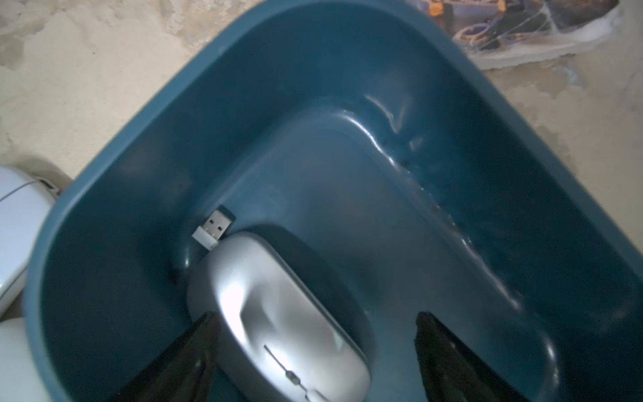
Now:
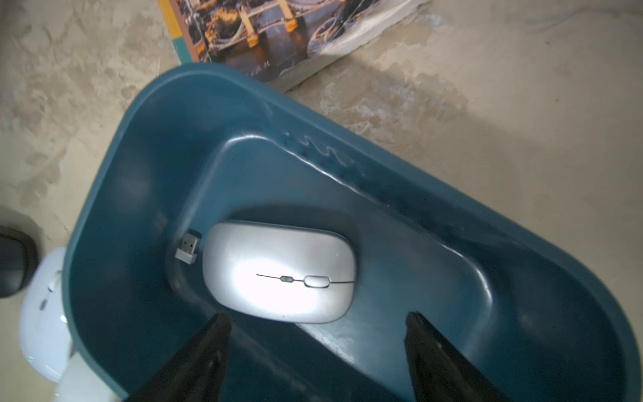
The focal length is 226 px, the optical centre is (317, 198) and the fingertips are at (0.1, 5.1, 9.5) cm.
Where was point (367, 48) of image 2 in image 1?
[498, 74]
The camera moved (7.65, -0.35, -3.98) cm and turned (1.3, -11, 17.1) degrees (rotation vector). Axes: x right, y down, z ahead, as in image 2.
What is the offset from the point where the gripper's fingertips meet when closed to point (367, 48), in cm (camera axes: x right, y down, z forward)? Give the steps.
Match in image 1: (498, 74)
Lens distortion: small
With the camera's turn undone = (498, 74) rotated by (-1.3, 11, -17.1) degrees = (522, -3)
Shift in x = 522 - 367 = 155 px
Pixels from centre = 522 - 317 = 205 px
Depth = (focal length * move right - pixels from centre * move ahead) / shift = (226 * 7.65 - 205 * (-3.98)) / 155 = (1728.9 - (-815.9)) / 155 = 2544.8 / 155 = 16.4 cm
Right of the camera ~ 3.6 cm
Down from the camera ~ -10.2 cm
From the fingertips = (right, down, depth) - fingertips = (3.6, -10.2, 16.4) - (0.1, 5.1, 9.5) = (3.5, -15.3, 6.9) cm
Would closing now pinch that exact spot? no
